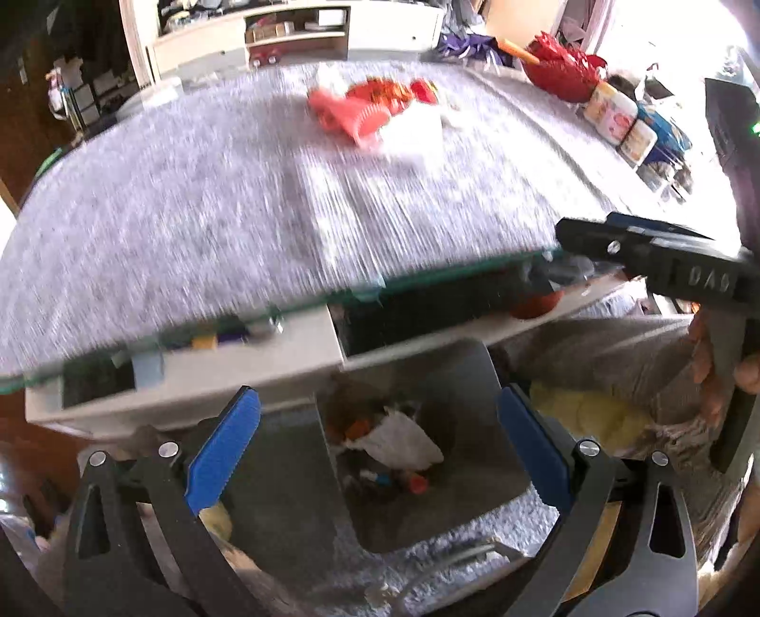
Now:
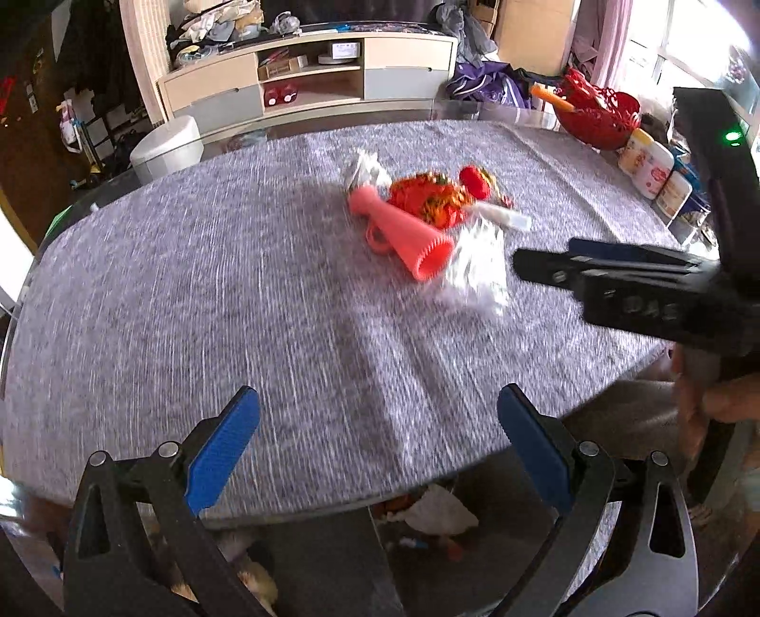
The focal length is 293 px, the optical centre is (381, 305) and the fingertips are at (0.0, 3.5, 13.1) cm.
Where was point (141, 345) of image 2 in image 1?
[117, 212]
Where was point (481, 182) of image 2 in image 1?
[427, 90]
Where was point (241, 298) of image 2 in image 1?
[208, 165]
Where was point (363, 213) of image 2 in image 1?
[320, 108]
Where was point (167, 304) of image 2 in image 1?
[145, 180]
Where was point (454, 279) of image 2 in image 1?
[389, 142]
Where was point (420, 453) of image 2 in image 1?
[343, 256]
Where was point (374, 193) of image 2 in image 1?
[330, 93]
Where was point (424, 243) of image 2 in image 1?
[360, 111]
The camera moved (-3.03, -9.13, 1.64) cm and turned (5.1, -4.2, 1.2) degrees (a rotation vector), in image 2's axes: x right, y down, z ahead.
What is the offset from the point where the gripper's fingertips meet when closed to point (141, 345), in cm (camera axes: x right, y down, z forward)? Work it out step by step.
Match in image 1: (117, 212)
Lens distortion: too large to triangulate
Estimated depth ~ 16.9 cm
Right of the camera ~ -18.5 cm
Down from the camera ~ 3.1 cm
From the fingertips = (right, down, depth) - fingertips = (-18.5, 3.1, 16.9) - (0.0, 3.5, 13.1) = (-18.5, -0.4, 3.8) cm
Between the fingers? no
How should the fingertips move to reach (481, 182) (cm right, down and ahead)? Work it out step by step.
Match in image 1: (427, 90)
Lens distortion: too large to triangulate
Estimated depth ~ 23.9 cm
Right of the camera ~ 9.1 cm
Down from the camera ~ -11.3 cm
From the fingertips = (right, down, depth) - fingertips = (9.1, -11.3, 23.9) - (0.0, 3.5, 13.1) = (9.1, -14.8, 10.8) cm
Between the fingers? no
